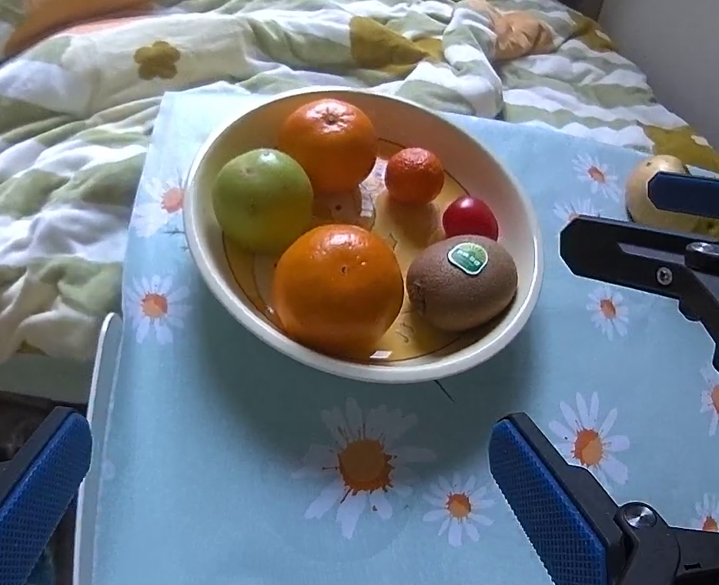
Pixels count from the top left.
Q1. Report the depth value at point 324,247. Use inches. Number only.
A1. 7.9

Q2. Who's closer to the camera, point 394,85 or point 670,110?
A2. point 394,85

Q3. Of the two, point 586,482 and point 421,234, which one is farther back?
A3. point 421,234

